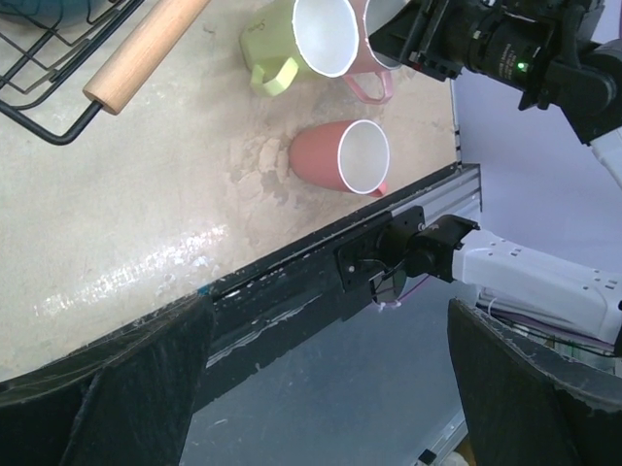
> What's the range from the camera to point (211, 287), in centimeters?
48.5 cm
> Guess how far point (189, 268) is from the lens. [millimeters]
465 mm
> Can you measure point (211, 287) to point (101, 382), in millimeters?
410 mm
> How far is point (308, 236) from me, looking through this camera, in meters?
0.566 m
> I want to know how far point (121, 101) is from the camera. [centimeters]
22.0 cm
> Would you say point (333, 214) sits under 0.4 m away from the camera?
no
